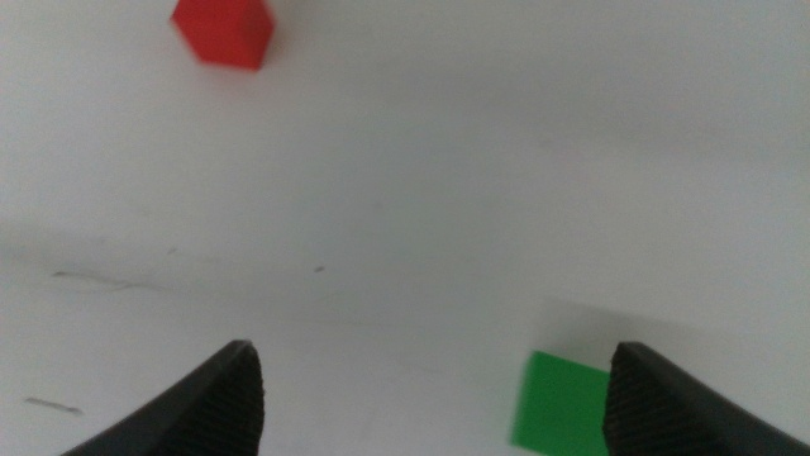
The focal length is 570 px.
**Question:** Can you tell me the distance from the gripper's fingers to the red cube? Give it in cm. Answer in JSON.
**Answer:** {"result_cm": 37.1}

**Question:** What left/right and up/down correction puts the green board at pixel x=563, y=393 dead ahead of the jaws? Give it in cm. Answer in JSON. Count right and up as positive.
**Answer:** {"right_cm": 7.8, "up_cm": -11.2}

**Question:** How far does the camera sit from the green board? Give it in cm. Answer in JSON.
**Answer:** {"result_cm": 30.0}

